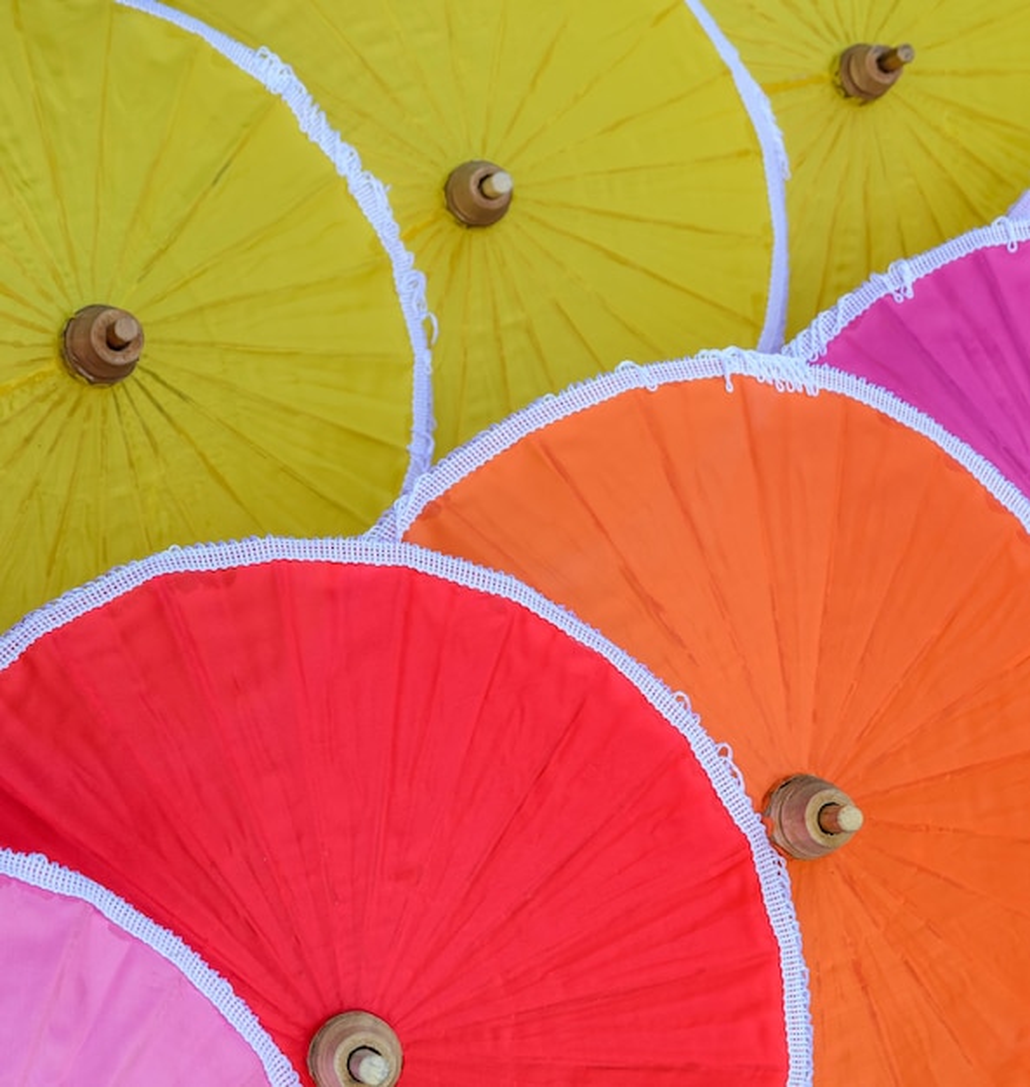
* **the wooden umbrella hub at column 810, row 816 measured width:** 0.05 m
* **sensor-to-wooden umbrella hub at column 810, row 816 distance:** 1.54 m
